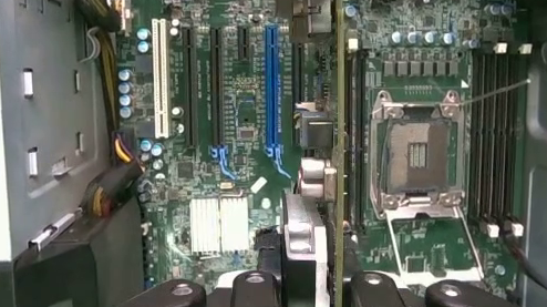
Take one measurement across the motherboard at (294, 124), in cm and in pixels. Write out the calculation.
True size ≈ 31.3 cm
Endpoints: (126, 129), (523, 118)
Size in pixels = √((523 − 126)² + (129 − 118)²) = 397 px
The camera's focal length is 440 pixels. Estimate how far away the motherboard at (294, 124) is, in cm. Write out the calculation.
Depth = focal length × true size / size in pixels = 440 × 31.3 / 397 = 34.7 cm
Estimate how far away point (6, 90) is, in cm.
18.6
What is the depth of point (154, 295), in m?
0.097
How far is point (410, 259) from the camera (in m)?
0.354
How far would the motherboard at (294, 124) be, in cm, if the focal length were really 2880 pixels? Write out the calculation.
Depth = focal length × true size / size in pixels = 2880 × 31.3 / 397 = 227.1 cm
